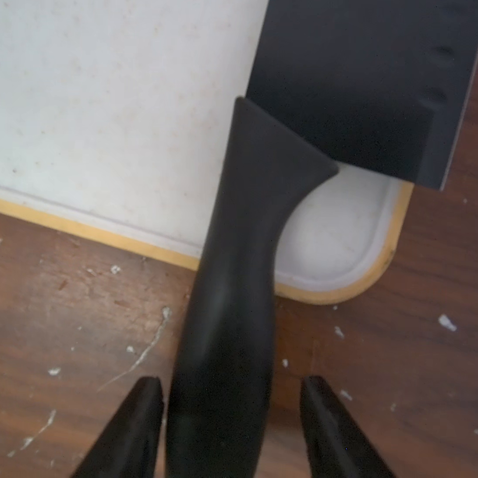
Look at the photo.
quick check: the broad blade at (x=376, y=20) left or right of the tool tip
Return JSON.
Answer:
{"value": "right"}
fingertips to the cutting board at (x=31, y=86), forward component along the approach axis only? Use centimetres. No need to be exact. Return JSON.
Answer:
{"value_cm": 5}
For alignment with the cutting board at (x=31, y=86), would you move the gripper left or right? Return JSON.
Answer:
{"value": "left"}
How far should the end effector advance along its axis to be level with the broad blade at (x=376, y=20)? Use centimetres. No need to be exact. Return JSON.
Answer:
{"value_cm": 4}
